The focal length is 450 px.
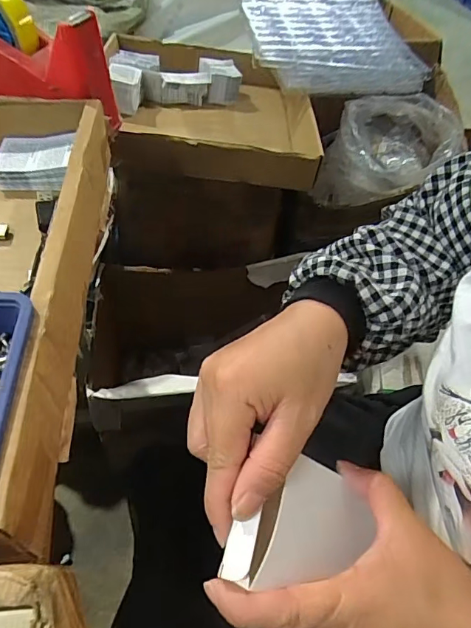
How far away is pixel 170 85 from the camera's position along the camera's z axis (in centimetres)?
78.4

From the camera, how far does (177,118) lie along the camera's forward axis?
79.2 cm

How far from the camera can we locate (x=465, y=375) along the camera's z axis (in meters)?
0.238

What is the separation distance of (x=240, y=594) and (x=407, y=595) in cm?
7.9

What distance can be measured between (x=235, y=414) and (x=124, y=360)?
884 millimetres

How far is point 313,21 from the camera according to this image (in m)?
0.783

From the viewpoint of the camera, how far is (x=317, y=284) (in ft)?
0.944

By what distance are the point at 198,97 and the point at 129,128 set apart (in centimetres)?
16.1

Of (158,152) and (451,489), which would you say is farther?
(158,152)

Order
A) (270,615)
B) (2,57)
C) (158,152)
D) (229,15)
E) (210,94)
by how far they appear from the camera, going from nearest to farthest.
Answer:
1. (270,615)
2. (2,57)
3. (158,152)
4. (210,94)
5. (229,15)

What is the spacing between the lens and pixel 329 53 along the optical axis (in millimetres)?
726

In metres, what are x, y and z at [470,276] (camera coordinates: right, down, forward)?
(0.137, -0.022, 0.264)

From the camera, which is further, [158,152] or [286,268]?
[286,268]

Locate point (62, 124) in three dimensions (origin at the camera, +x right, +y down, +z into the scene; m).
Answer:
(-0.153, -0.168, 0.397)

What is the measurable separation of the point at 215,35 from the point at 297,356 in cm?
126.8

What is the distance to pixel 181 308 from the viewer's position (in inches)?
38.34

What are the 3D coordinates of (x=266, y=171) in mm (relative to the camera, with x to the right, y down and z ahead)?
(44, -206, 650)

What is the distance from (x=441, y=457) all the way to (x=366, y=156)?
0.663 m

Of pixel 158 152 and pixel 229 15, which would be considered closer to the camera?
pixel 158 152

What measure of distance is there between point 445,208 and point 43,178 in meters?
0.316

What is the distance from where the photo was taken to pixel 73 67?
377 millimetres

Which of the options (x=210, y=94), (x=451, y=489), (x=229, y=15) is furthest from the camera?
(x=229, y=15)

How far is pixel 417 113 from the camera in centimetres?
83.5
